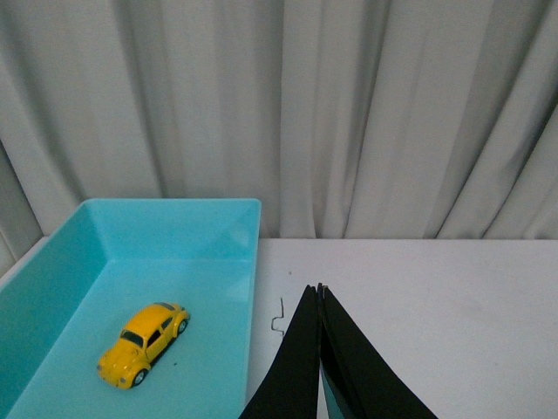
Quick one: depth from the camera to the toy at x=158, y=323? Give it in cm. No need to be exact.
37 centimeters
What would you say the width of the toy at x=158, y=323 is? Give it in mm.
47 millimeters
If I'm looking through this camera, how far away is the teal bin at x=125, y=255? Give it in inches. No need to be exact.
20 inches
